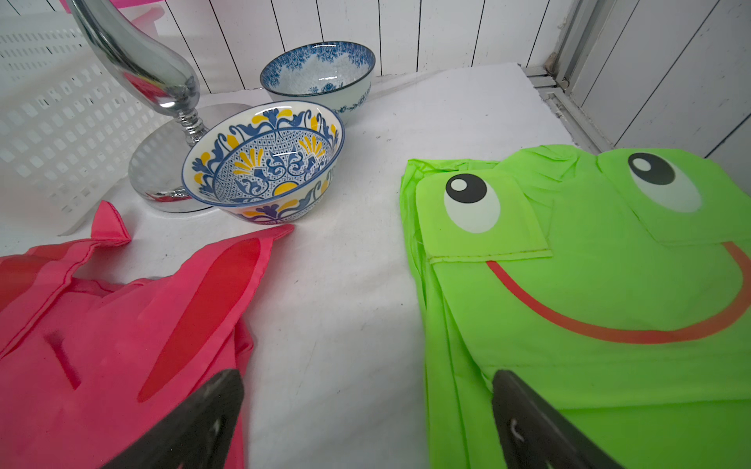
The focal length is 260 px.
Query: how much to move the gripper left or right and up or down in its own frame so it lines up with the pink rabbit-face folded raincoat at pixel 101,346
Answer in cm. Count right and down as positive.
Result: -15.8, 3.5
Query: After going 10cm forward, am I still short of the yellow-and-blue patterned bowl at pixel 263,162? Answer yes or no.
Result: Yes.
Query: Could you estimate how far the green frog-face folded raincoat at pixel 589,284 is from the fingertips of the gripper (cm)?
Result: 13.8
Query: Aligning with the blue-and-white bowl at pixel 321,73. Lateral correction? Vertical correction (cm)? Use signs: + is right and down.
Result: -5.8, -10.9
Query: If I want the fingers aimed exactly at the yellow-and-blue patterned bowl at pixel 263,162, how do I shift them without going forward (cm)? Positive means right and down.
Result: -10.0, -3.5
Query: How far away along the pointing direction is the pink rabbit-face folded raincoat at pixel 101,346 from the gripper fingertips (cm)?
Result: 4.7
